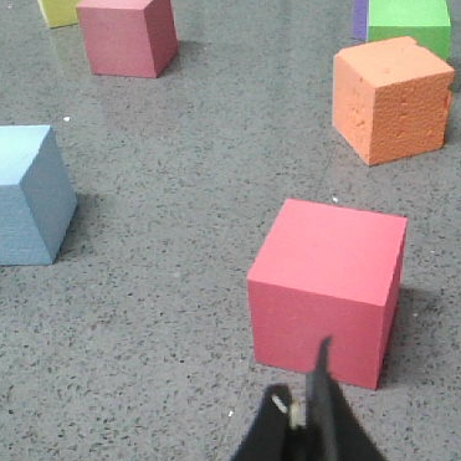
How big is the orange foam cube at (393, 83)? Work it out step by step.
Physical size ≈ 8.6 cm
Edges: (393, 39), (393, 159)
Size in pixels = 159 − 39 = 120 px
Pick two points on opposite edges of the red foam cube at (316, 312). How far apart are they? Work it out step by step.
Physical size ≈ 8.3 cm
Edges: (304, 372), (339, 206)
Size in pixels = √((339 − 304)² + (372 − 206)²) = 170 px
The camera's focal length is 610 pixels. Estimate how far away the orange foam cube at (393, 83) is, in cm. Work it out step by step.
Depth = focal length × physical size ÷ size in pixels = 610 × 8.6 ÷ 120 = 43.7 cm
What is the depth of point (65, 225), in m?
0.385
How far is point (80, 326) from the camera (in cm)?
32.9
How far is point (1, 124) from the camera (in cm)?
48.6
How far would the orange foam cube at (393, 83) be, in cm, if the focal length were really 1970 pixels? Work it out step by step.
Depth = focal length × physical size ÷ size in pixels = 1970 × 8.6 ÷ 120 = 141.2 cm
